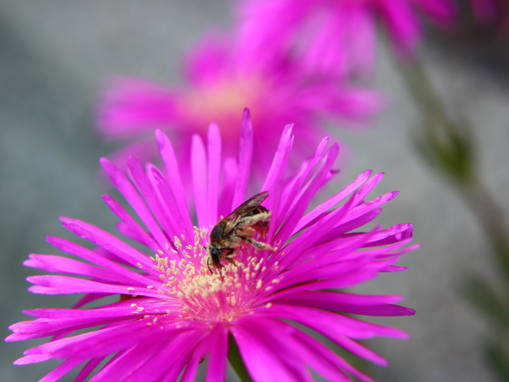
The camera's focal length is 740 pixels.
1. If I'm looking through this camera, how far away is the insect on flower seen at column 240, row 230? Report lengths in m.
The depth is 0.082 meters.
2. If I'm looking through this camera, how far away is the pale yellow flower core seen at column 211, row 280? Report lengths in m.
The depth is 0.089 meters.
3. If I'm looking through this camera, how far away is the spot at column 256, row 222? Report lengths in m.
The depth is 0.082 meters.
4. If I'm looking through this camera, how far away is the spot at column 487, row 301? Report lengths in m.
The depth is 0.131 meters.
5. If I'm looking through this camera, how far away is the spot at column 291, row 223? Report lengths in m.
The depth is 0.081 meters.
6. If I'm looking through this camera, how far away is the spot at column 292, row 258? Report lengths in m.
The depth is 0.078 meters.
